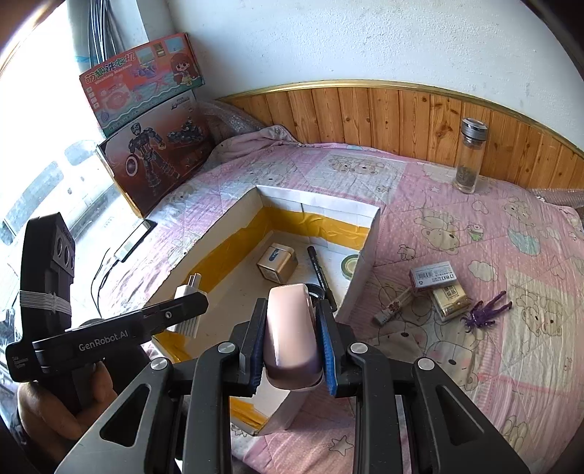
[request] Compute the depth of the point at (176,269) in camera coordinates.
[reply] about 293 mm
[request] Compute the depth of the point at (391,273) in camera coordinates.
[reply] about 350 mm
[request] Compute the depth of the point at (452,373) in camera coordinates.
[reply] about 214 mm
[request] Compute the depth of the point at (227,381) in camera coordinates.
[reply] about 65 mm
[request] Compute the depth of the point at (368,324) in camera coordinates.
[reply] about 303 mm
